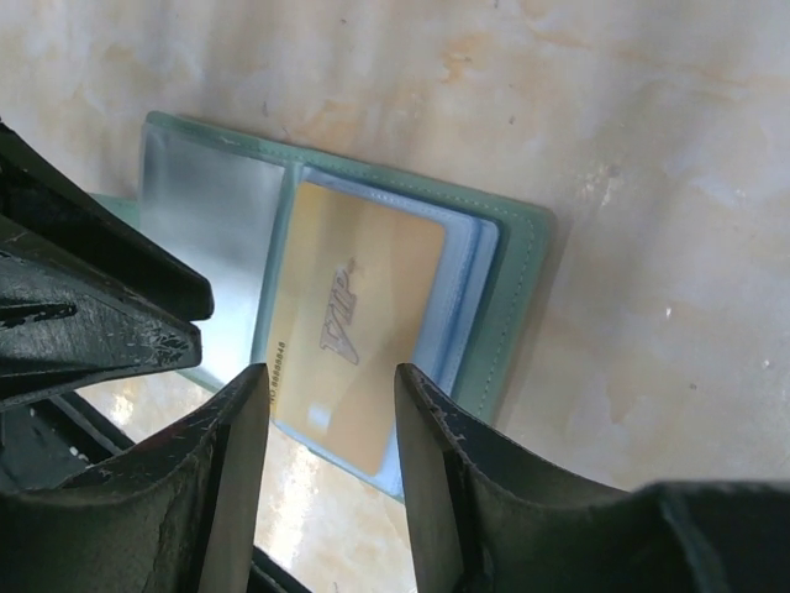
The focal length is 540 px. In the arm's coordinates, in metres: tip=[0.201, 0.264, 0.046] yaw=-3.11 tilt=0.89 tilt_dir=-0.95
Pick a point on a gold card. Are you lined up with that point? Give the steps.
Gold card: at (353, 321)
Spot straight below the gripper: (374, 355)
Error right in the picture: about -0.008 m
Error up in the picture: about 0.009 m
Picture right, in the arm's axes = (cos(yaw), sin(yaw)) = (cos(-3.11), sin(-3.11)) = (-1.000, -0.032)
Picture up, in the arm's axes = (-sin(yaw), cos(yaw)) = (0.032, -1.000)
Move = error right * picture right + error up * picture up = -0.008 * (-1.000, -0.032) + 0.009 * (0.032, -1.000) = (0.008, -0.009) m
New position = tip + move = (0.201, 0.264) + (0.008, -0.009) = (0.209, 0.255) m
Distance to move = sqrt(0.008^2 + (-0.009)^2) = 0.012 m
Lined up (within 0.02 m)? 0.012 < 0.02, so yes
